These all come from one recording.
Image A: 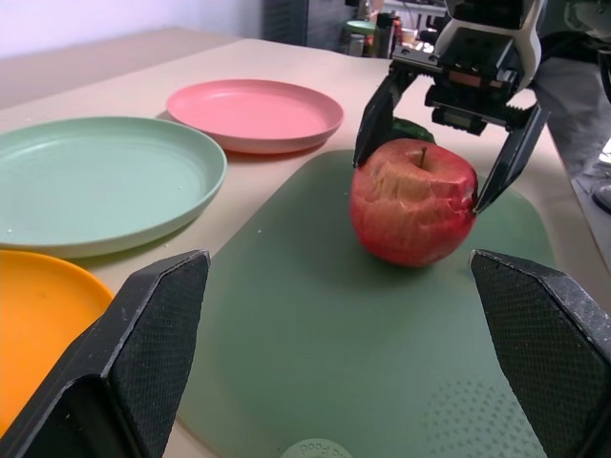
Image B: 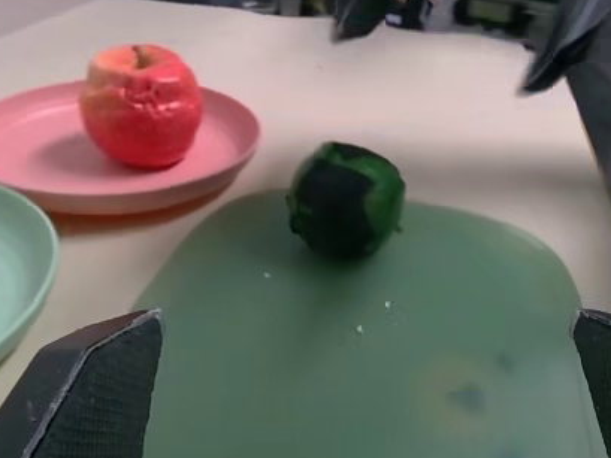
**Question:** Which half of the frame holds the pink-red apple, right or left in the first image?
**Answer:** right

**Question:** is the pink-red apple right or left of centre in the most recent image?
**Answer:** left

